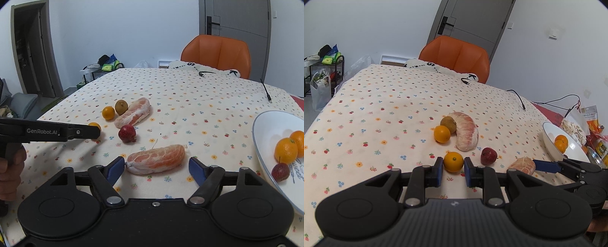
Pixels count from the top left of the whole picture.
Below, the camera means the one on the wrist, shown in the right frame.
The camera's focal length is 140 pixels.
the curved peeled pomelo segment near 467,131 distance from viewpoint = 0.226 meters.
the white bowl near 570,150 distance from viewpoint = 0.329 meters.
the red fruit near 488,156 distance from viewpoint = 0.190 meters.
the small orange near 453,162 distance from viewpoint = 0.155 meters.
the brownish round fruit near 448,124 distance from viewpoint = 0.219 meters.
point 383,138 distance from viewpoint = 0.175 meters.
